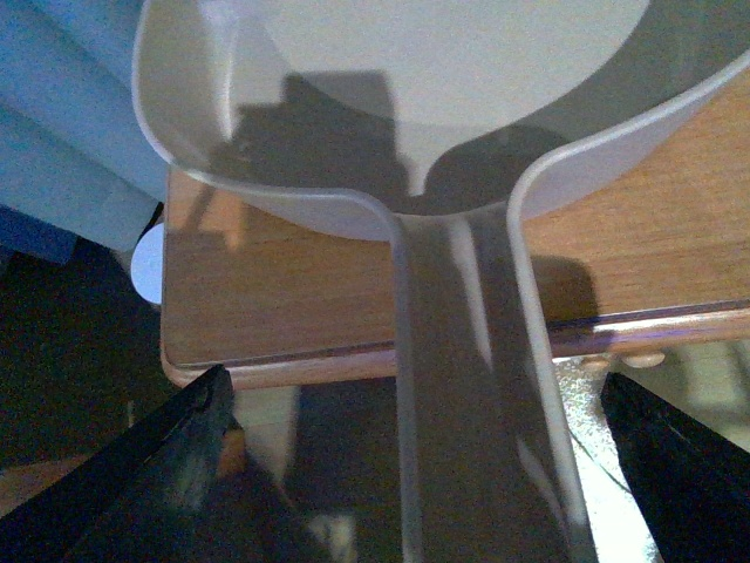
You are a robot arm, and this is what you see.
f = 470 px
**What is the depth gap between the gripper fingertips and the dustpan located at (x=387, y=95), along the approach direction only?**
About 14.1 centimetres, forward only.

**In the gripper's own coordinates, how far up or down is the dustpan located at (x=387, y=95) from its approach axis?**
The gripper should go 4.0 centimetres up.

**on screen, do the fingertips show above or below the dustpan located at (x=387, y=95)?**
In the photo, the fingertips are below the dustpan located at (x=387, y=95).

